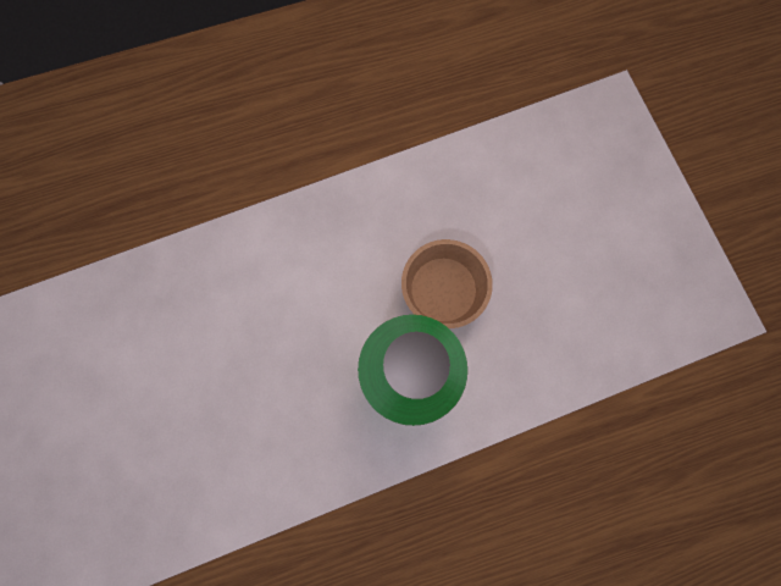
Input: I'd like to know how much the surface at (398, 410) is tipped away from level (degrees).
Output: About 58°
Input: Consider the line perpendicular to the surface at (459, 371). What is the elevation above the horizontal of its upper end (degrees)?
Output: About 32°
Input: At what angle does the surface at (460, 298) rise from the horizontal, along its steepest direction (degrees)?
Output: About 0°
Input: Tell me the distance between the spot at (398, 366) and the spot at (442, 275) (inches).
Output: About 5.9 inches
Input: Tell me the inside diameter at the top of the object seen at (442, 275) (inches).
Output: About 2.2 inches
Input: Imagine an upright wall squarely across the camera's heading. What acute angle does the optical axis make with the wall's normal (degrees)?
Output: About 79°
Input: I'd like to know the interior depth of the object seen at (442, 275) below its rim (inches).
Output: About 0.8 inches
